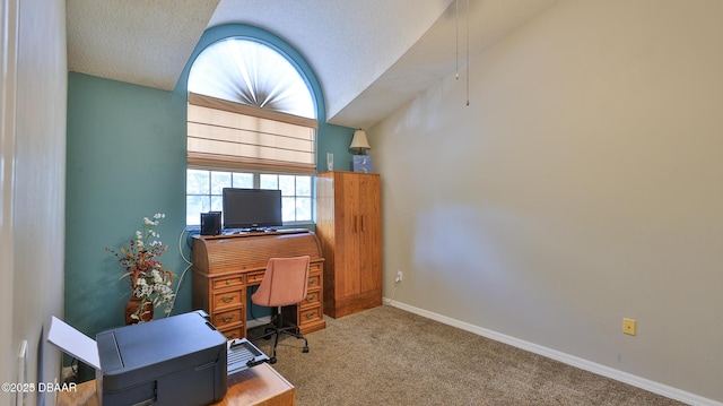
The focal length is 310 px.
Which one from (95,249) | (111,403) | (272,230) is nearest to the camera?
(111,403)

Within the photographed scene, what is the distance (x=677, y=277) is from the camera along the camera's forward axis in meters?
2.17

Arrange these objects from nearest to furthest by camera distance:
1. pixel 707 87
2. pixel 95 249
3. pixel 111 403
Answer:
pixel 111 403 < pixel 707 87 < pixel 95 249

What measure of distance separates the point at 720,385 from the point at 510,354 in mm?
1256

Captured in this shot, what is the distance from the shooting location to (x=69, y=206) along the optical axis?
2410mm

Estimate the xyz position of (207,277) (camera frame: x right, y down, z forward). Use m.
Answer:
(-1.32, 0.64, 2.69)

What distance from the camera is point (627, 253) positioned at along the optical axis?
7.75 ft

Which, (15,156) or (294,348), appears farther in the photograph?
(294,348)

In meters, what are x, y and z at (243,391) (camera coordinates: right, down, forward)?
(-0.47, 0.75, 1.26)

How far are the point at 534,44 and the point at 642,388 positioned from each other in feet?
9.37

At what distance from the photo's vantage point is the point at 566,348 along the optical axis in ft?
8.64

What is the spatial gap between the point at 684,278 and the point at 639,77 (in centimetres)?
146

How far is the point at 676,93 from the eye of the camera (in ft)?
7.14

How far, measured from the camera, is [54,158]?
1516mm

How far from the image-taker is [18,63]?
614mm

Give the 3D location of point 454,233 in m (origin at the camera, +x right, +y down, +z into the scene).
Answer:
(1.02, 0.33, 3.43)

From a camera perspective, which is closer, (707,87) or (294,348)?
(707,87)

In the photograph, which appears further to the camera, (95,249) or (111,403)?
(95,249)

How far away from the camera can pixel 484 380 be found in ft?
7.77

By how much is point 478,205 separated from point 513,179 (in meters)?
0.43

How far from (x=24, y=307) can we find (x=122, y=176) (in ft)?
7.79

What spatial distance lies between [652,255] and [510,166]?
123 centimetres

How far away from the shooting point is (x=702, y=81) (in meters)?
2.09
